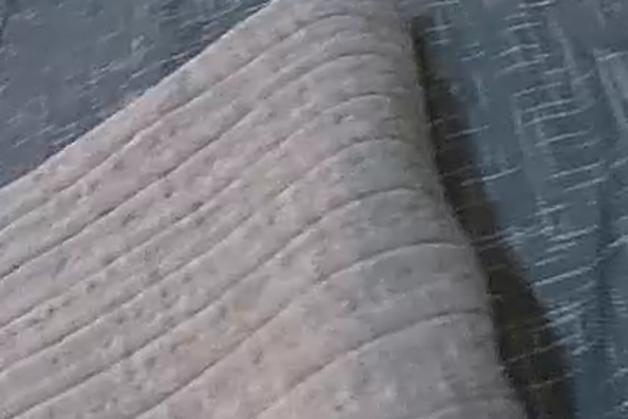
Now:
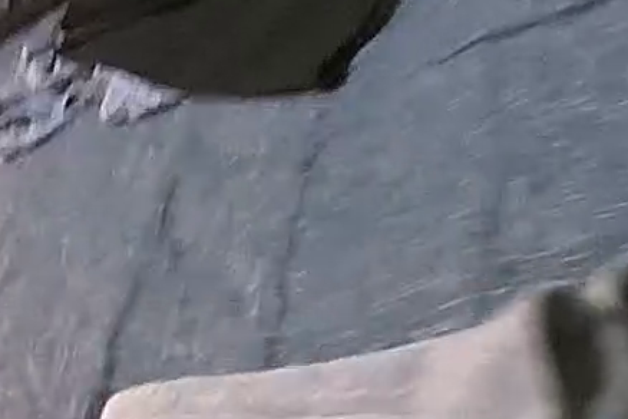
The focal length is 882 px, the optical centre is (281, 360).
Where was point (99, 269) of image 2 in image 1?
out of view
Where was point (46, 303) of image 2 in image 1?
out of view
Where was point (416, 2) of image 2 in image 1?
out of view
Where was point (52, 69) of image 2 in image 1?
out of view
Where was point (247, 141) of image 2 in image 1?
out of view
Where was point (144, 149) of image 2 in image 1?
out of view
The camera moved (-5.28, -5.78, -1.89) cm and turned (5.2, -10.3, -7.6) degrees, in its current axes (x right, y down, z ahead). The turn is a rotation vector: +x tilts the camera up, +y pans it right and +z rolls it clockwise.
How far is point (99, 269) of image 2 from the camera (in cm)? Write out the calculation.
Same point in image 1: out of view, so can't triangulate
Depth by eye ≈ 52.8 cm
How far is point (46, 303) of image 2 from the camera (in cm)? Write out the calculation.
Same point in image 1: out of view, so can't triangulate
Depth by eye ≈ 54.3 cm
